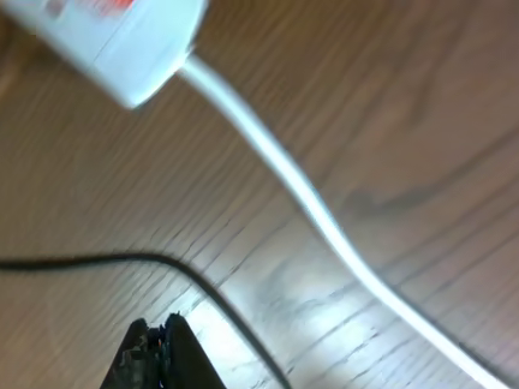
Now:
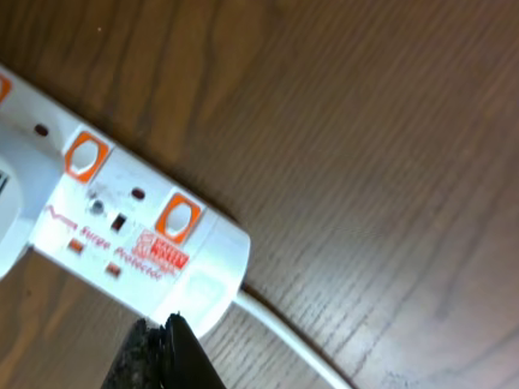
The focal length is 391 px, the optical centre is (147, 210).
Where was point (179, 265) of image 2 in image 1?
[128, 0]
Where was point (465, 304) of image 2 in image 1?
[441, 109]
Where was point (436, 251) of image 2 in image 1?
[415, 40]
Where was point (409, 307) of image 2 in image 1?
[380, 109]
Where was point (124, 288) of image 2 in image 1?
[66, 30]
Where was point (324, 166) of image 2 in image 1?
out of view
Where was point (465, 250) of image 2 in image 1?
[446, 41]
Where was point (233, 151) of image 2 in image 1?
out of view
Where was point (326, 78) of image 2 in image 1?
out of view
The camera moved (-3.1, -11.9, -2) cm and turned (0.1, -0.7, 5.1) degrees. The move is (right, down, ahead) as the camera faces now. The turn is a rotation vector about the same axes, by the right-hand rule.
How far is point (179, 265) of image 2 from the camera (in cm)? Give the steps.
In image 1: (128, 0)
Lens distortion: small
Without the rotation = (128, 0) rotated by (-0.1, 0.7, -5.1) degrees = (114, 3)
Disparity in y = 3 - 265 = -262 px
Pixels from centre = 3 - 210 = -207 px
Depth = (focal length × move down - pixels from centre × move ahead) / disparity = (391 × (-11.9) - (-207) × (-2)) / (-262) = (-4652.9 - 414) / (-262) = -5066.9 / (-262) = 19.3 cm
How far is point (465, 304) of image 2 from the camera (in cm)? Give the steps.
In image 1: (441, 109)
Lens distortion: small
Without the rotation = (441, 109) rotated by (-0.1, 0.7, -5.1) degrees = (438, 83)
Disparity in y = 83 - 304 = -221 px
Pixels from centre = 83 - 210 = -127 px
Depth = (focal length × move down - pixels from centre × move ahead) / disparity = (391 × (-11.9) - (-127) × (-2)) / (-221) = (-4652.9 - 254) / (-221) = -4906.9 / (-221) = 22.2 cm
